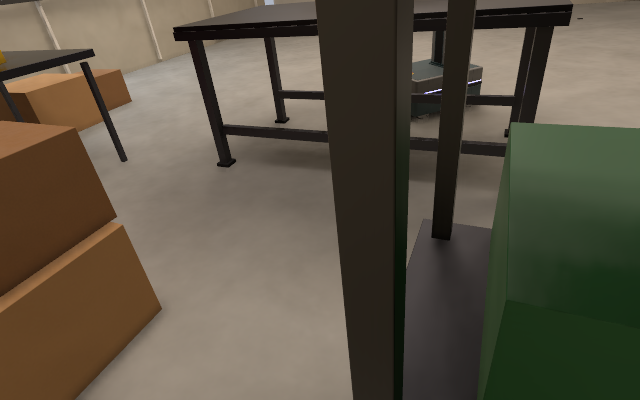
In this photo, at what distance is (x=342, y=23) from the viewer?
17.9 centimetres

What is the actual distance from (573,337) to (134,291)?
113.5 centimetres

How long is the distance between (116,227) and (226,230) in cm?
57.5

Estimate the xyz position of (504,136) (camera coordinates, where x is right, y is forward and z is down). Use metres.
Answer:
(1.030, 2.091, -0.355)

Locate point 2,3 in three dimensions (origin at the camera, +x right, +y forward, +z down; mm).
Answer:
(-2871, 3386, -1777)

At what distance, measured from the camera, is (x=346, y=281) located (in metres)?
0.27

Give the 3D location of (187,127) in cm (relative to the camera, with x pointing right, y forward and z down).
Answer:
(-98.3, 277.8, -53.8)

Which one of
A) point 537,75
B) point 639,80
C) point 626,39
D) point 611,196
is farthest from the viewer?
point 626,39

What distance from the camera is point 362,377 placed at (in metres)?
0.33

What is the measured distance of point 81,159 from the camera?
98.2 cm

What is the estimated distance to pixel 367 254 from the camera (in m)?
0.25

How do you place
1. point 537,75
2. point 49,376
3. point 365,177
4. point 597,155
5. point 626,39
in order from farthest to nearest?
point 626,39
point 537,75
point 49,376
point 597,155
point 365,177

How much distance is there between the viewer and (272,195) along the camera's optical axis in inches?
71.31

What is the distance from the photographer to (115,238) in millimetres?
1050

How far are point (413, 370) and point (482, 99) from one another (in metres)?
1.83

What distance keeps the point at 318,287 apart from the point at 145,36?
4.98m

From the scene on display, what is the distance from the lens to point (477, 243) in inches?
31.54

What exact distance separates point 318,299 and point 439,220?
566mm

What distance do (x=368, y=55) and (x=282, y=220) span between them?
4.791 ft

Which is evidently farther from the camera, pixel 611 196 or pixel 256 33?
pixel 256 33

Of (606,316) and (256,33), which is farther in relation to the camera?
(256,33)

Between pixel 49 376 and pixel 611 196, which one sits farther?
pixel 49 376

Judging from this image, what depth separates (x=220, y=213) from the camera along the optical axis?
1721mm
